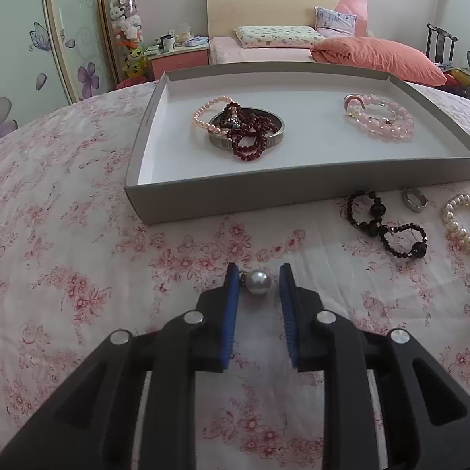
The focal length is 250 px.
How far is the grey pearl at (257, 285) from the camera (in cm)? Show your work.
True size ~ 1.3 cm
Opposite edges: (257, 269), (257, 295)
Apparent size = 295 - 269 = 26 px
Distance from the camera = focal length * true size / apparent size = 250 * 1.3 / 26 = 12.5 cm
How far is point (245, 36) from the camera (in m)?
1.392
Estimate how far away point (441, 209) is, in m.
0.161
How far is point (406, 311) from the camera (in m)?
0.112
